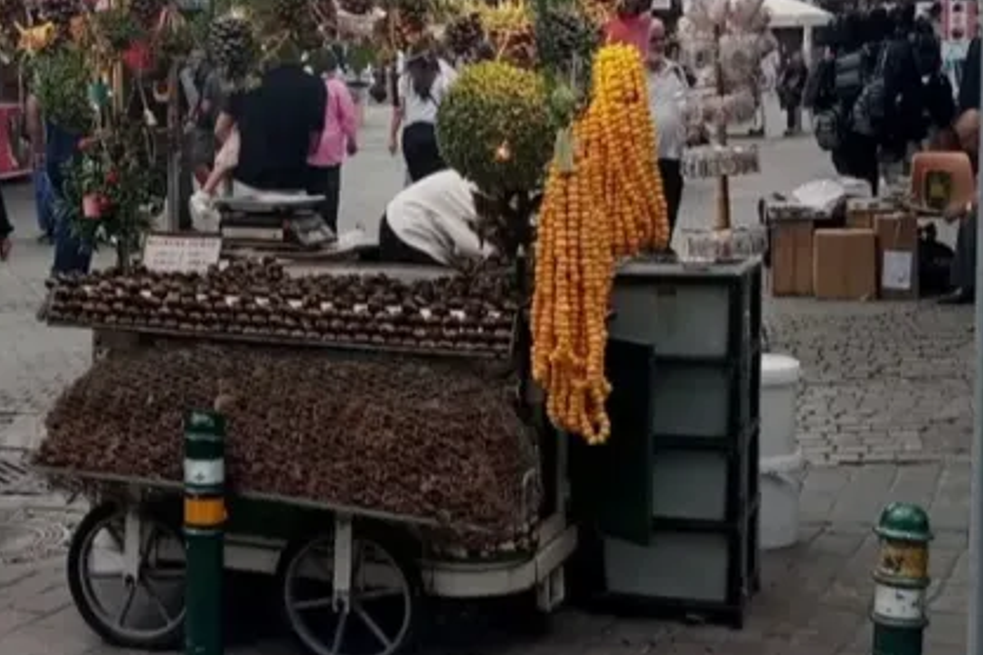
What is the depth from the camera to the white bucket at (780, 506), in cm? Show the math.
Edges: (780, 455), (780, 548)
Actual span across the view ≈ 34.1 cm
Span in pixels = 548 − 455 = 93 px
Focal length ≈ 1840 px
Depth = focal length × actual span / span in pixels = 1840 × 34.1 / 93 = 674.7 cm
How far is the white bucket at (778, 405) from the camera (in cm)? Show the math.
Edges: (780, 353), (780, 456)
Actual span across the view ≈ 37.3 cm
Span in pixels = 456 − 353 = 103 px
Depth = focal length × actual span / span in pixels = 1840 × 37.3 / 103 = 666.3 cm
